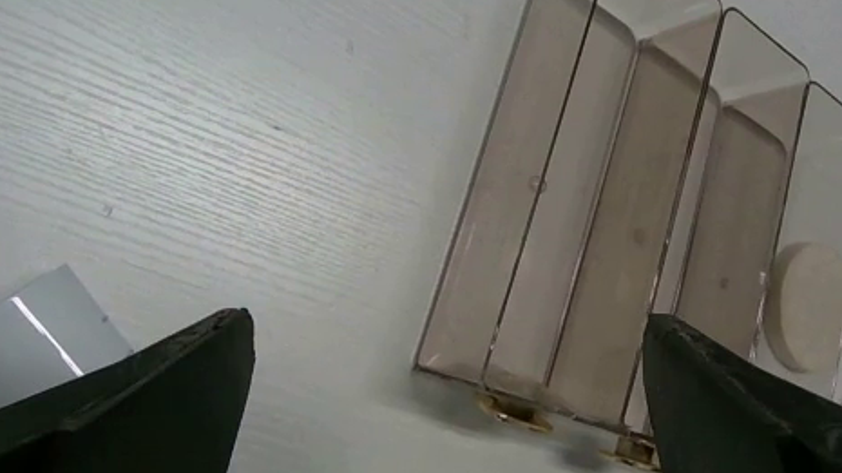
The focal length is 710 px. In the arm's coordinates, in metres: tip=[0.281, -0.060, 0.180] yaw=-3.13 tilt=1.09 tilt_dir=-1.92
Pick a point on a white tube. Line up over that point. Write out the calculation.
White tube: at (46, 336)
Where the gripper would land: (226, 320)
Offset right in the image ≈ -0.064 m
Offset up in the image ≈ -0.005 m
Image right, in the arm's axes = (cos(yaw), sin(yaw)) = (cos(-3.13), sin(-3.13)) = (-1.000, -0.012)
Image up, in the arm's axes = (-sin(yaw), cos(yaw)) = (0.012, -1.000)
Move = offset right × image right + offset up × image up = -0.064 × (-1.000, -0.012) + (-0.005) × (0.012, -1.000) = (0.064, 0.006) m
Goal = tip + move = (0.281, -0.060) + (0.064, 0.006) = (0.345, -0.054) m
Length of the move = √(0.064² + 0.006²) = 0.064 m
Lined up already (within 0.02 m)? 0.064 ≥ 0.02, so no
